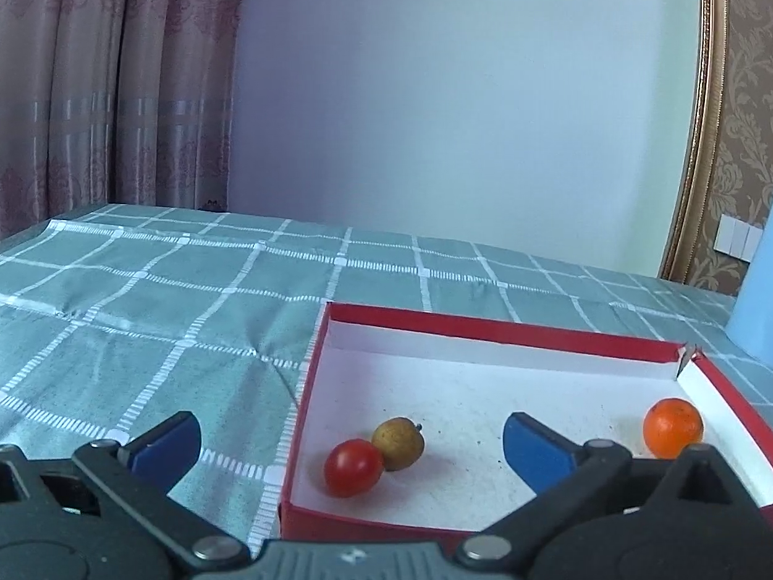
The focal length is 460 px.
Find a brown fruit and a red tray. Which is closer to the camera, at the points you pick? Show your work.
Brown fruit: pixel (398, 435), depth: about 21.8 cm
Red tray: pixel (490, 333), depth: about 32.8 cm
Compare the depths: 21.8 < 32.8
Answer: brown fruit
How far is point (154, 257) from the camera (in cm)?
45.3
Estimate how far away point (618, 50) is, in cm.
86.8
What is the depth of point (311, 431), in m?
0.241
